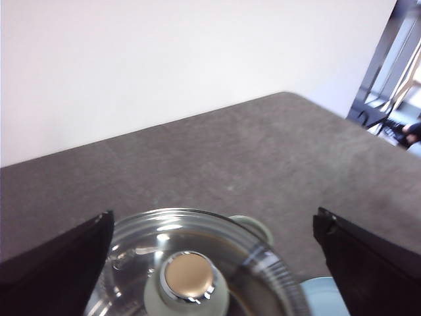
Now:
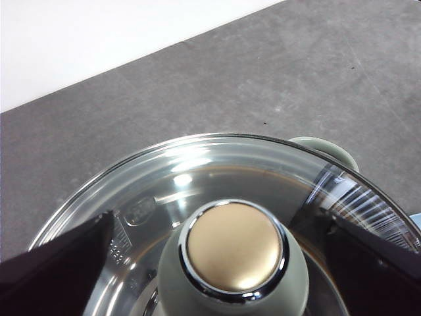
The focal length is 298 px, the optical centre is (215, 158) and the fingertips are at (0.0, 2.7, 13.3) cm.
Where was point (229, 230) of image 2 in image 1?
[188, 267]
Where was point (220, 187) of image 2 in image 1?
[184, 245]
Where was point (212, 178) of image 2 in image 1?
[179, 238]
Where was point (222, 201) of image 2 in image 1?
[185, 252]
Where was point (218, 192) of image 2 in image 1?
[180, 248]
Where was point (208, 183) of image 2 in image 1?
[176, 242]
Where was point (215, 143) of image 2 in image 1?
[183, 214]
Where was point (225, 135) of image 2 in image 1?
[190, 210]
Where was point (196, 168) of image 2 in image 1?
[169, 230]
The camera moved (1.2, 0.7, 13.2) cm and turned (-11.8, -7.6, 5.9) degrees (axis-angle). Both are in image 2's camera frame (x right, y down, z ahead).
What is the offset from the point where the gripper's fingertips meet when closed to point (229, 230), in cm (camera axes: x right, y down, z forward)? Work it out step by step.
Match in image 1: (188, 267)
Lens distortion: small
Without the rotation = (188, 267) rotated by (11.8, 7.6, -5.9) degrees = (236, 201)
Shift in y = 201 - 230 = -29 px
Pixels from centre = 201 - 158 = 43 px
Depth = (focal length * move down - pixels from centre * move ahead) / shift = (298 * 0.7 - 43 * 13.2) / (-29) = (208.6 - 567.6) / (-29) = -359 / (-29) = 12.4 cm
Right of the camera = (x - centre x) * depth / focal length = (229 - 215) * 12.4 / 298 = 0.6 cm
Down from the camera = (y - centre y) * depth / focal length = (230 - 158) * 12.4 / 298 = 3.0 cm
From the fingertips = (right, down, depth) - fingertips = (0.6, 3.0, 12.4) - (0.0, 2.7, 13.3) = (0.6, 0.3, -0.9) cm
Is that point where the fingertips would close? yes
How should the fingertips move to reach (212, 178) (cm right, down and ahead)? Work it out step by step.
Match in image 1: (179, 238)
Lens distortion: small, but the parallax is too slight for a reliable depth
Estimated depth ~ 23.1 cm
Right of the camera = (x - centre x) * depth / focal length = (212 - 215) * 23.1 / 298 = -0.2 cm
Down from the camera = (y - centre y) * depth / focal length = (178 - 158) * 23.1 / 298 = 1.6 cm
From the fingertips = (right, down, depth) - fingertips = (-0.2, 1.6, 23.1) - (0.0, 2.7, 13.3) = (-0.2, -1.1, 9.8) cm
Is that point where the fingertips would close? no
